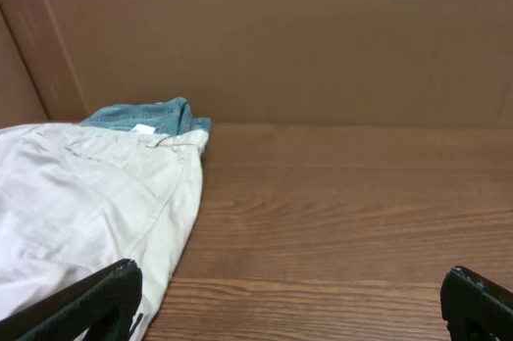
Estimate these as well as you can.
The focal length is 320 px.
Question: Estimate how far from the lens the shorts at 73,219 is. [meters] A rough figure will do. Leave out the unit.
Answer: 0.33

Question: Test item: indicate whether the shorts at 73,219 is located left or right of the gripper.
Answer: left

